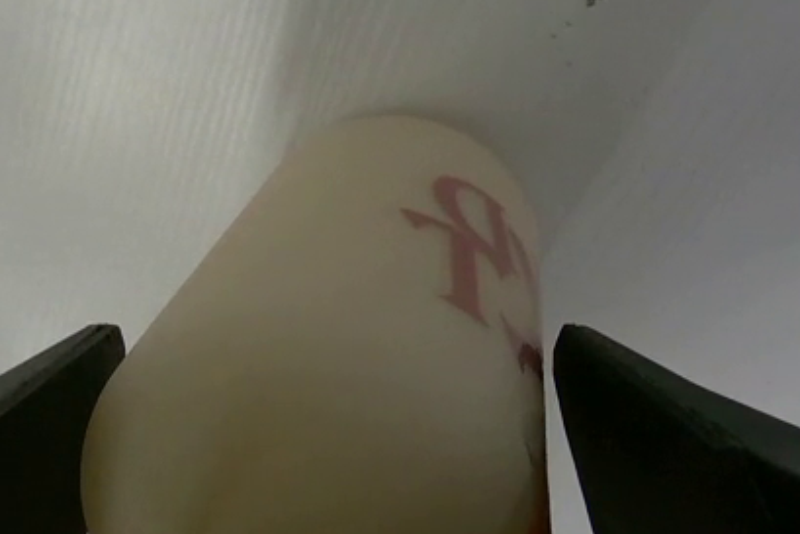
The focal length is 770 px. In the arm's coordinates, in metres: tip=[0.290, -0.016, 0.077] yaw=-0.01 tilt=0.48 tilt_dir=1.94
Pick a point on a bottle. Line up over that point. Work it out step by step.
Bottle: at (337, 411)
Going straight down, the gripper lands at: (335, 342)
Error right in the image ≈ 0.010 m
Error up in the image ≈ 0.020 m (measured parallel to the ground, though from here the point appears below the landing spot)
Image right, in the arm's axes = (cos(yaw), sin(yaw)) = (cos(-0.01), sin(-0.01)) = (1.000, -0.010)
Image up, in the arm's axes = (-sin(yaw), cos(yaw)) = (0.010, 1.000)
Move = error right * image right + error up * image up = 0.010 * (1.000, -0.010) + 0.020 * (0.010, 1.000) = (0.010, 0.020) m
Goal = tip + move = (0.290, -0.016) + (0.010, 0.020) = (0.300, 0.004) m
Length of the move = sqrt(0.010^2 + 0.020^2) = 0.022 m
Lined up to begin with (within 0.02 m)? 0.022 >= 0.02, so no
